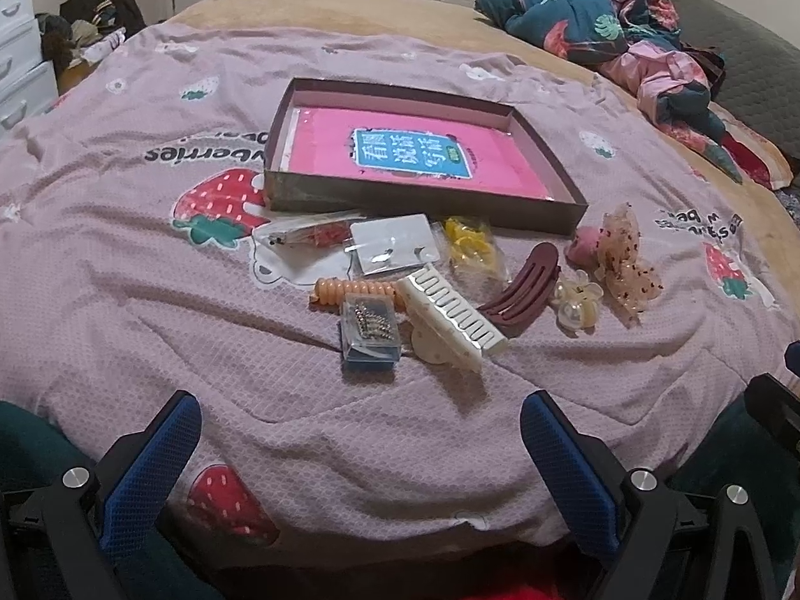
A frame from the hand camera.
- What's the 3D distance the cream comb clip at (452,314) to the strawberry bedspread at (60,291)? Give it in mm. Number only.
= 285
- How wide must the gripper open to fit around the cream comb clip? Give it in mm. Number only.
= 47
